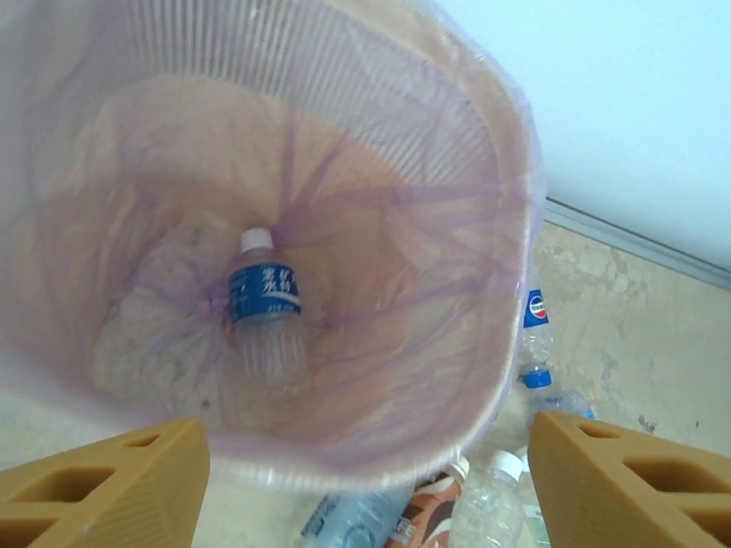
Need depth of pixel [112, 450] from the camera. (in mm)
~76mm
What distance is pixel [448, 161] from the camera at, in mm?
~280mm
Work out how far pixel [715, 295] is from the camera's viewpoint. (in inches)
~29.7in
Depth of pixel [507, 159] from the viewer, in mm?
~242mm
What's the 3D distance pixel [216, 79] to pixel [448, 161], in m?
~0.157m
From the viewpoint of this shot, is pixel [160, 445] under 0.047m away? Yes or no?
no
